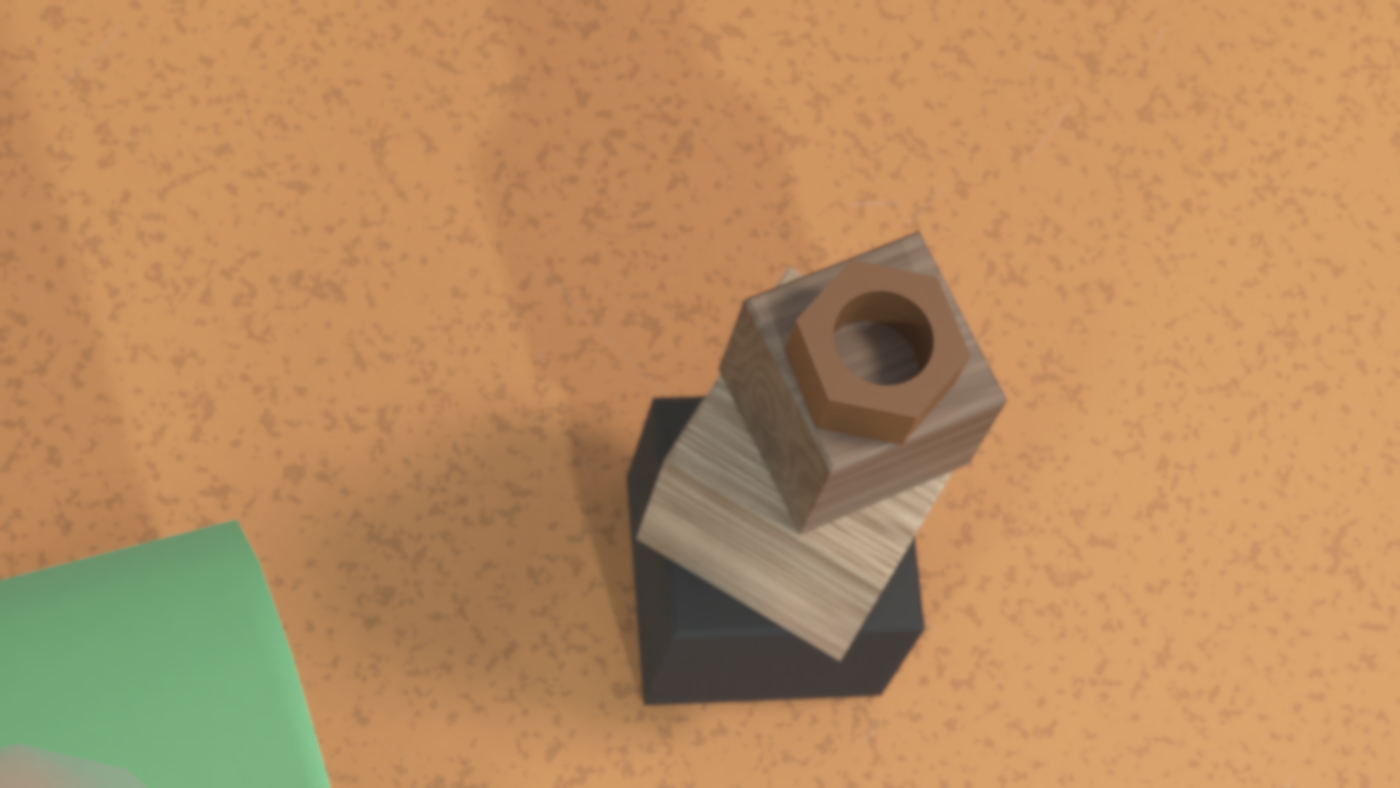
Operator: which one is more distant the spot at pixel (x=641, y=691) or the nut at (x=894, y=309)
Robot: spot at pixel (x=641, y=691)
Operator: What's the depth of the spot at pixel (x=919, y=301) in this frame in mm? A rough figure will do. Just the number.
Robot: 565
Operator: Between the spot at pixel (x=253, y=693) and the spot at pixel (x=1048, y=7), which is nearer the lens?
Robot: spot at pixel (x=253, y=693)
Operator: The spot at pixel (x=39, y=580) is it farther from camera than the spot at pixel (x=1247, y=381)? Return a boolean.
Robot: false
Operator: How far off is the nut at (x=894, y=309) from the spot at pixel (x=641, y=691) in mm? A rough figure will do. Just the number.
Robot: 140
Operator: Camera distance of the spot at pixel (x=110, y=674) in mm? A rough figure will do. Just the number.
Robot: 496
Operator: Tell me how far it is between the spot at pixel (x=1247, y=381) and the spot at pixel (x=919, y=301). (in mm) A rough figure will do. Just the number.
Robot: 178
